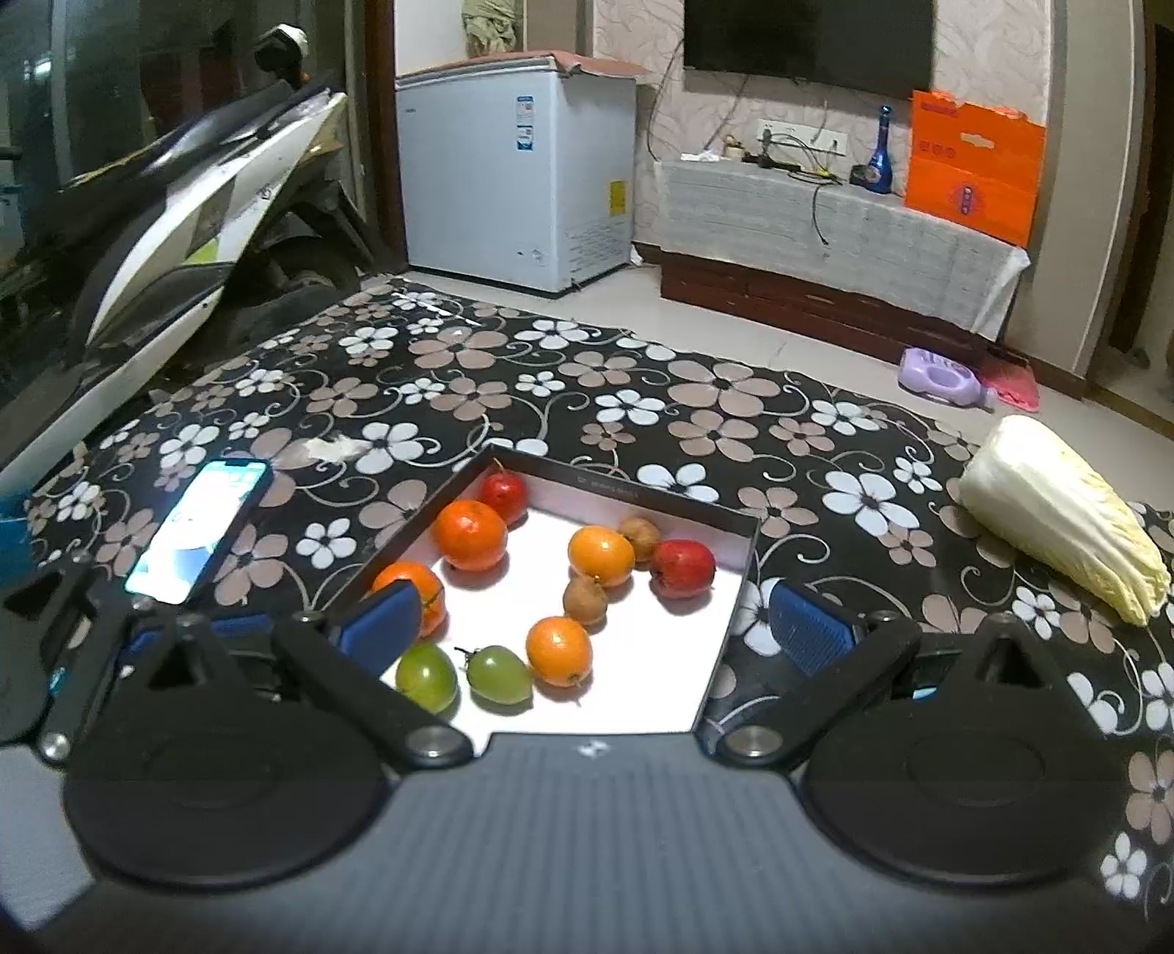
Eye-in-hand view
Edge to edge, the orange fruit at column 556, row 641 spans 2.9 centimetres.
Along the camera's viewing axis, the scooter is 83.2 centimetres out.
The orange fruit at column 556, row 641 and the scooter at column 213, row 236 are 108.4 centimetres apart.
